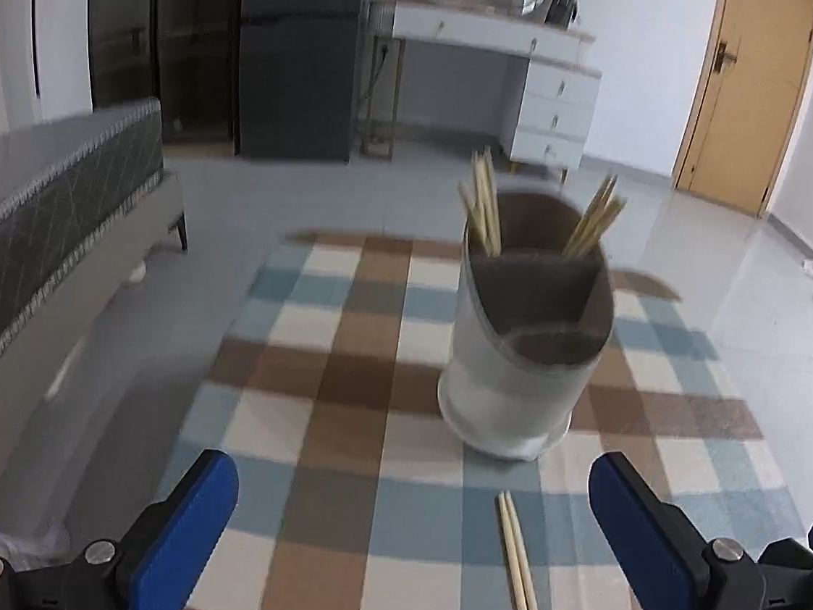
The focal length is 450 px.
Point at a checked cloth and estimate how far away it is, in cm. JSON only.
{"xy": [339, 393], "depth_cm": 37.3}
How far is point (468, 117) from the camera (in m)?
2.123
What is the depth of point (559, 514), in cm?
30.2
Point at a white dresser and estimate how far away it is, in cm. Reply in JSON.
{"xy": [528, 75], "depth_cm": 156.1}
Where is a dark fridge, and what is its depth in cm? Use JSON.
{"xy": [305, 11], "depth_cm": 131.0}
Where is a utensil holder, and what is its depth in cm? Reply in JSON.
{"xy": [524, 351], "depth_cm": 28.4}
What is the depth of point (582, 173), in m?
2.109
